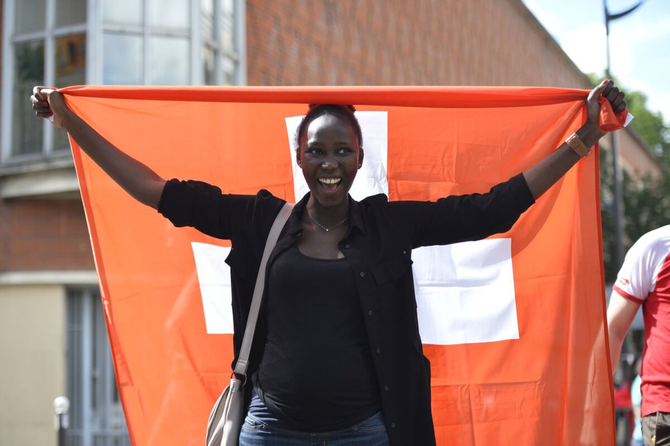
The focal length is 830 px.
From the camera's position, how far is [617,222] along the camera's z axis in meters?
15.5

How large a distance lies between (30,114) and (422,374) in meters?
8.84

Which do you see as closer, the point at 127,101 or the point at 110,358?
the point at 127,101

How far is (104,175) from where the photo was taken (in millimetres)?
3654

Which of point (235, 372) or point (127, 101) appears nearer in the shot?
point (235, 372)

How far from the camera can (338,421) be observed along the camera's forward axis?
2.67 meters

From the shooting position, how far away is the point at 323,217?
9.68ft

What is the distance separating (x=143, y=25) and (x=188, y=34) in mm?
573

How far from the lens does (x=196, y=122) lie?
379 centimetres

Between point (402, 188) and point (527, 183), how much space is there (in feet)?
3.32

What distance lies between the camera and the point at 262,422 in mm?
2756

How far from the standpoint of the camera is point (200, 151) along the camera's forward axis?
378cm

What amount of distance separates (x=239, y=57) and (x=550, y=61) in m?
23.1

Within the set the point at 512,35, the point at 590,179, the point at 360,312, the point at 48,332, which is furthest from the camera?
the point at 512,35

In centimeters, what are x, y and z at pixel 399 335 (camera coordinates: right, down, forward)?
(22, 38, 278)

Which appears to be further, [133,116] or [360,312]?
[133,116]

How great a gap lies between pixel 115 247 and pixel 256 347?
1.13 metres

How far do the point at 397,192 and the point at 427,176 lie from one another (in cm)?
16

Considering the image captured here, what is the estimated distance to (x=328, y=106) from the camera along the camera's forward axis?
10.2ft

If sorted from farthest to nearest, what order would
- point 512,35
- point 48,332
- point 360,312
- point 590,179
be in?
point 512,35
point 48,332
point 590,179
point 360,312

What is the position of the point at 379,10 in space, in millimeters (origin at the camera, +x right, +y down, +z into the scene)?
(881, -4218, 16500)

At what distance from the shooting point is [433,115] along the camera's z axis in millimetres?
3848

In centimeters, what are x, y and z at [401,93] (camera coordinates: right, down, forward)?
(27, -52, 337)
